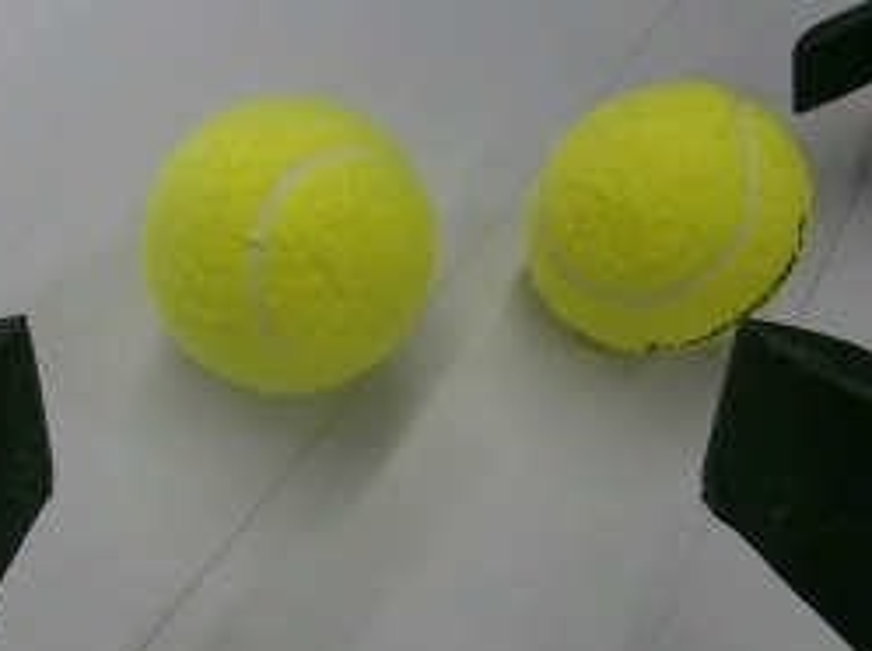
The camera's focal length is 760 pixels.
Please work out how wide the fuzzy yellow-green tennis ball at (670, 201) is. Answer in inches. 2.3 inches.
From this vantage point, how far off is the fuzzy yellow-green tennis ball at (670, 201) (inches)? 6.5 inches.
